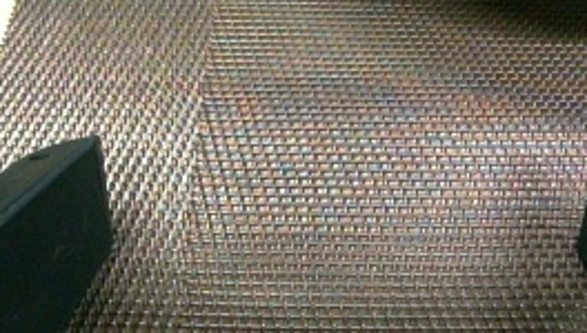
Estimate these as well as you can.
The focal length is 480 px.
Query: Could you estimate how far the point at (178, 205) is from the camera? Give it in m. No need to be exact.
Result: 0.10
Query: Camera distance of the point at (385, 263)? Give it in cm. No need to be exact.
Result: 10
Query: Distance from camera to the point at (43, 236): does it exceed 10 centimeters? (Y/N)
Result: N
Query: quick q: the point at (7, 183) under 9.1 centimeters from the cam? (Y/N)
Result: Y
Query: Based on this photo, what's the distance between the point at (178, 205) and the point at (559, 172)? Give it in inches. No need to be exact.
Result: 3
